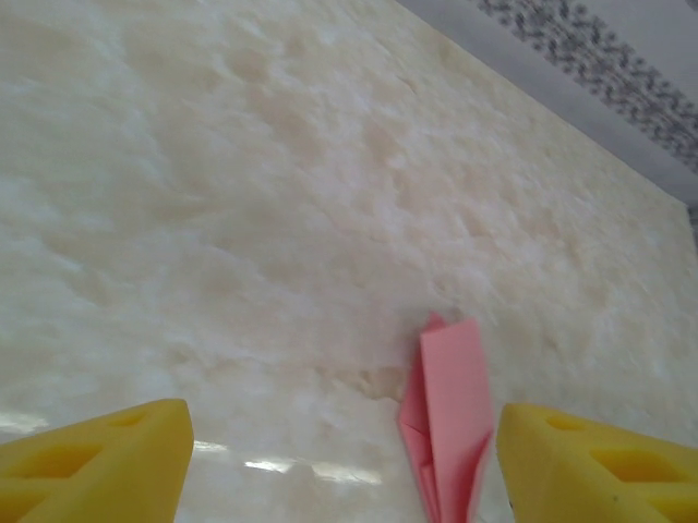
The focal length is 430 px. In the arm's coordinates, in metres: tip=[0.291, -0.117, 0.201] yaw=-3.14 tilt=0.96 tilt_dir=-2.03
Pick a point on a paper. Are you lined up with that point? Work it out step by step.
Paper: at (447, 416)
Where the gripper would land, going straight down: (164, 426)
Offset right in the picture ≈ 0.203 m
Offset up in the picture ≈ 0.011 m
Picture right, in the arm's axes = (cos(yaw), sin(yaw)) = (cos(-3.14), sin(-3.14)) = (-1.000, -0.002)
Picture up, in the arm's axes = (-sin(yaw), cos(yaw)) = (0.002, -1.000)
Move = offset right × picture right + offset up × picture up = 0.203 × (-1.000, -0.002) + 0.011 × (0.002, -1.000) = (-0.203, -0.011) m
New position = tip + move = (0.291, -0.117) + (-0.203, -0.011) = (0.088, -0.128) m
Length of the move = √((-0.203)² + (-0.011)²) = 0.203 m
Lined up (within 0.02 m)? 0.203 ≥ 0.02, so no
